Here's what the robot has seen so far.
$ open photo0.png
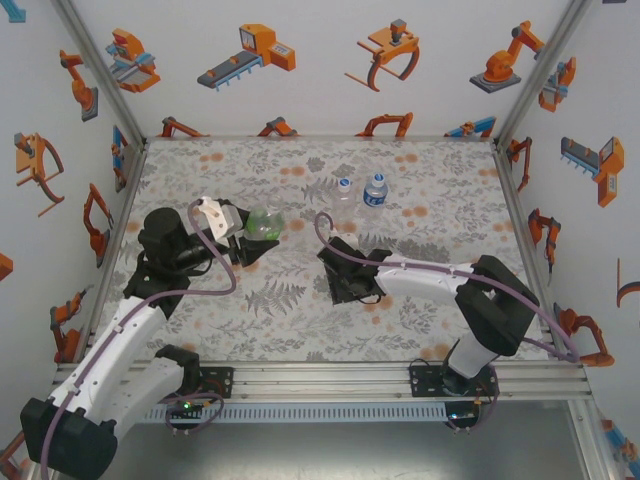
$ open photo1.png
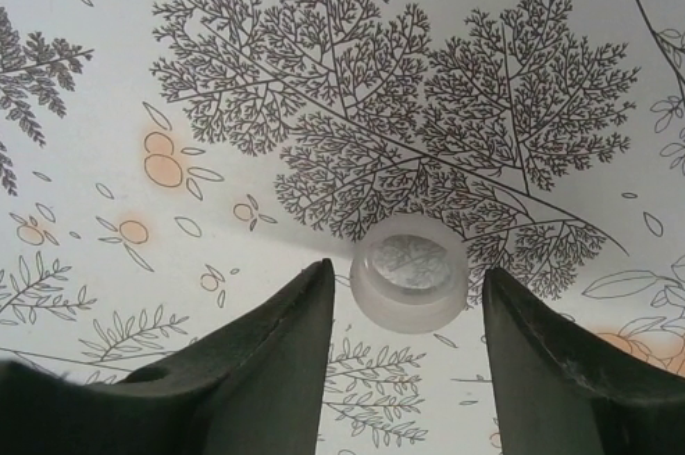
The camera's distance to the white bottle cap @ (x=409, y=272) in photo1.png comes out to 6 in.
